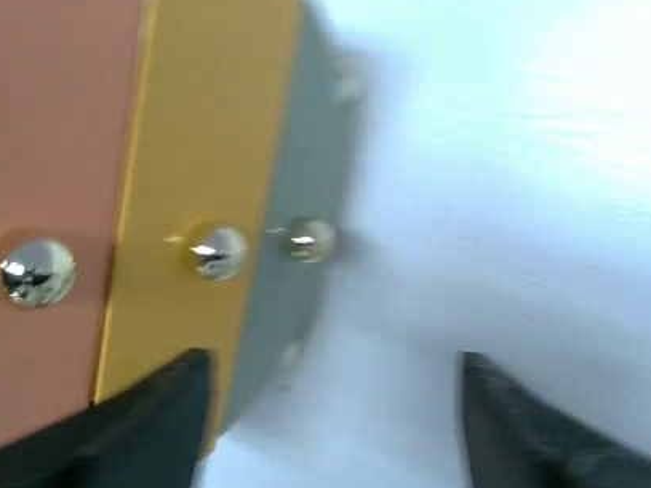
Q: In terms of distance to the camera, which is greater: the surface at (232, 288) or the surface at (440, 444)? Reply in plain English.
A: It would be the surface at (440, 444).
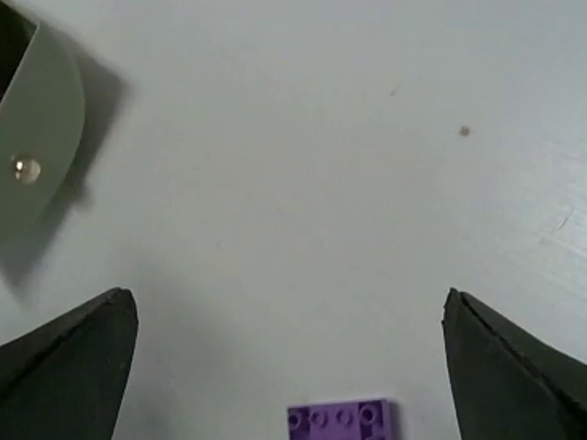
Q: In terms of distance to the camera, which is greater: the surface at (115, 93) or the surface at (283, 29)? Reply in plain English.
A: It would be the surface at (115, 93).
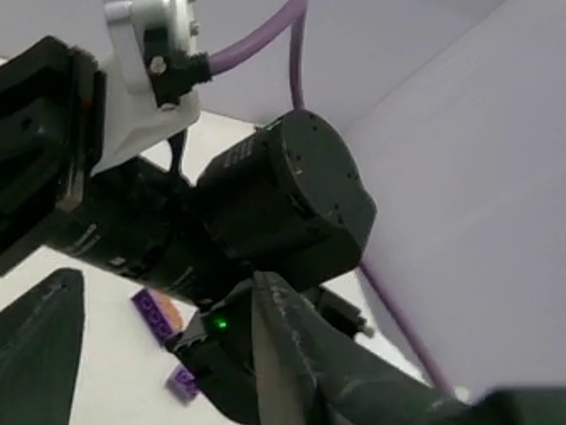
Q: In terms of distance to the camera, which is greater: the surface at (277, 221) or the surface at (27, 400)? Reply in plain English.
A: It would be the surface at (277, 221).
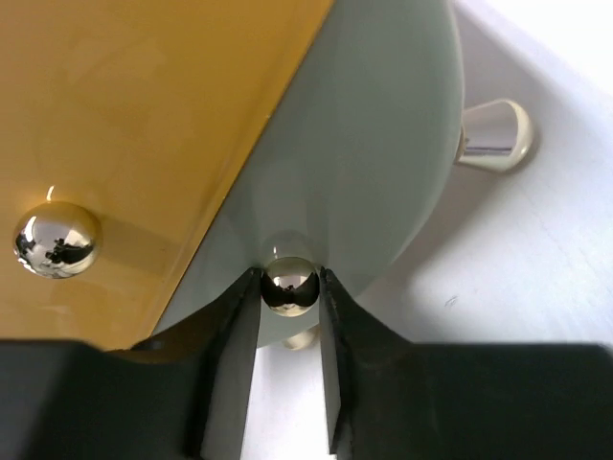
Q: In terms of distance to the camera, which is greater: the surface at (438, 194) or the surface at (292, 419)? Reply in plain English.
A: It would be the surface at (292, 419).
